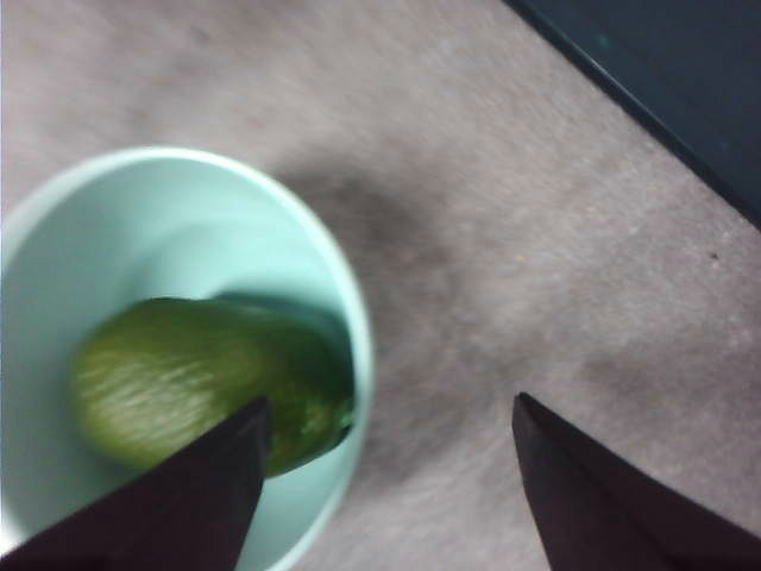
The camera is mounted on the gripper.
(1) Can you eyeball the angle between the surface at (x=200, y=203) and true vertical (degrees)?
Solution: 20
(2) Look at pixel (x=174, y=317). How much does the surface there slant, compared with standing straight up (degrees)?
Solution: 39
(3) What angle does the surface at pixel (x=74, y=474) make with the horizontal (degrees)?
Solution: 69
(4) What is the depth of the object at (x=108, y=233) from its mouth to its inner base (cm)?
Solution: 5
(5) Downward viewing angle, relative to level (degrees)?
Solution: 76
